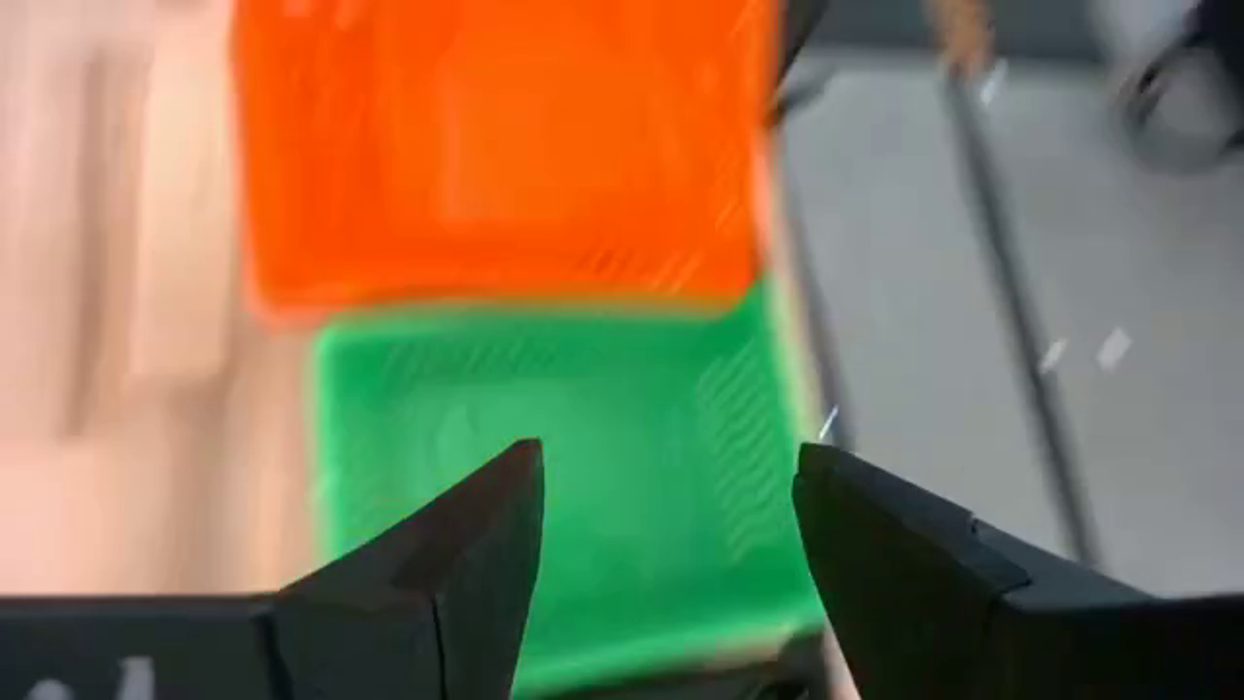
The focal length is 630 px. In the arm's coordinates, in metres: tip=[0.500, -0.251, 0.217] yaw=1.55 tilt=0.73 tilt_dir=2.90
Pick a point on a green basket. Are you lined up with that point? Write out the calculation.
Green basket: at (564, 467)
Where the gripper would land if lowered straight down: (569, 532)
Offset right in the image ≈ -0.003 m
Offset up in the image ≈ 0.026 m
Image right, in the arm's axes = (cos(yaw), sin(yaw)) = (cos(1.55), sin(1.55)) = (0.021, 1.000)
Image up, in the arm's axes = (-sin(yaw), cos(yaw)) = (-1.000, 0.021)
Move = offset right · image right + offset up · image up = -0.003 · (0.021, 1.000) + 0.026 · (-1.000, 0.021) = (-0.026, -0.002) m
Goal = tip + move = (0.500, -0.251) + (-0.026, -0.002) = (0.474, -0.253) m
Length of the move = √((-0.026)² + (-0.002)²) = 0.026 m
Lined up (within 0.02 m)? 0.026 ≥ 0.02, so no
